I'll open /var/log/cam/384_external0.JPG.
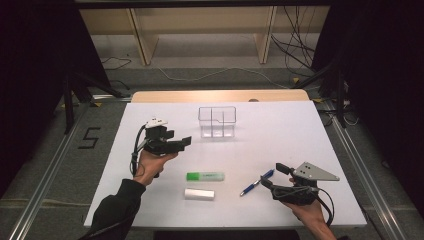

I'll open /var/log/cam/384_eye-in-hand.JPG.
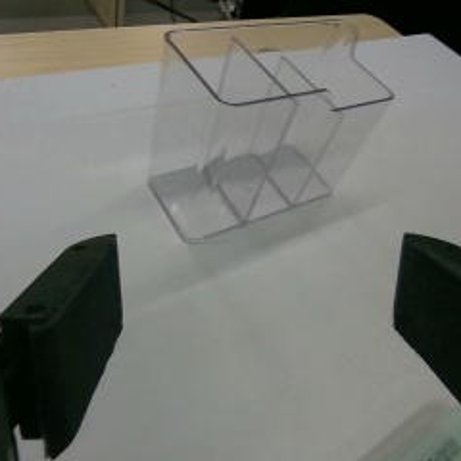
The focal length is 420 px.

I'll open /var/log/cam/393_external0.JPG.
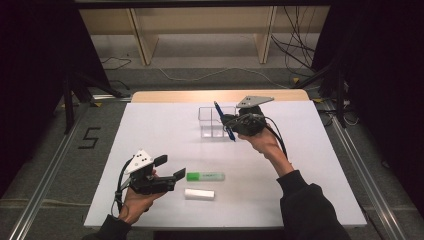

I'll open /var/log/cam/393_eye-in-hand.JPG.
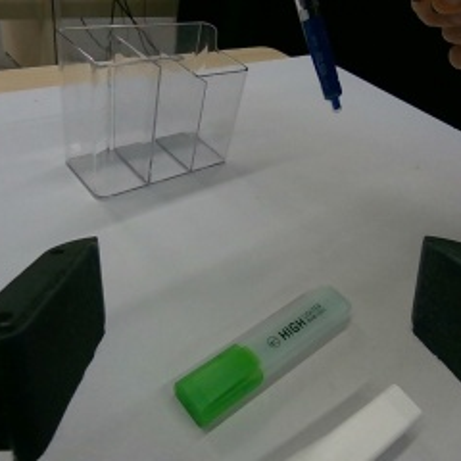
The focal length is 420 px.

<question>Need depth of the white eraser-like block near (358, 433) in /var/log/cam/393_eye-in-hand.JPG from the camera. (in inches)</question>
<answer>7.5</answer>
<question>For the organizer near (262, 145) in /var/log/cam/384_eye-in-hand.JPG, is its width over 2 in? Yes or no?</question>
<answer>Yes.</answer>
